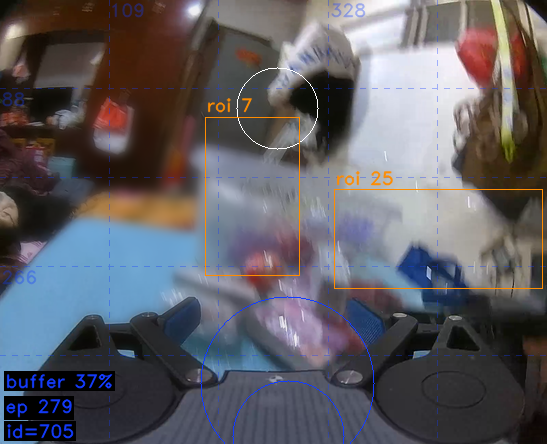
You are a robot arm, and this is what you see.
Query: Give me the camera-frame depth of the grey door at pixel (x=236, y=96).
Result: 2.29 m.
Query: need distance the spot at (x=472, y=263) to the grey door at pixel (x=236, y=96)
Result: 2.51 m.
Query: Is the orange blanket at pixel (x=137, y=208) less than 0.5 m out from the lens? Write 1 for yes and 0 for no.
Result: 0
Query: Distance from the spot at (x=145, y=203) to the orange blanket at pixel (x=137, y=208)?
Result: 0.08 m.
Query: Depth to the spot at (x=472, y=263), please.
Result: 0.61 m.
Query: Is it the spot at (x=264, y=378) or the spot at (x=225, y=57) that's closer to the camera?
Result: The spot at (x=264, y=378).
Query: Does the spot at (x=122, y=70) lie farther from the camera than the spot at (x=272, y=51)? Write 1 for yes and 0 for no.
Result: 0
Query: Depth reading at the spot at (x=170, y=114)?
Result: 2.12 m.
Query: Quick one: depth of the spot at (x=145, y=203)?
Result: 1.09 m.
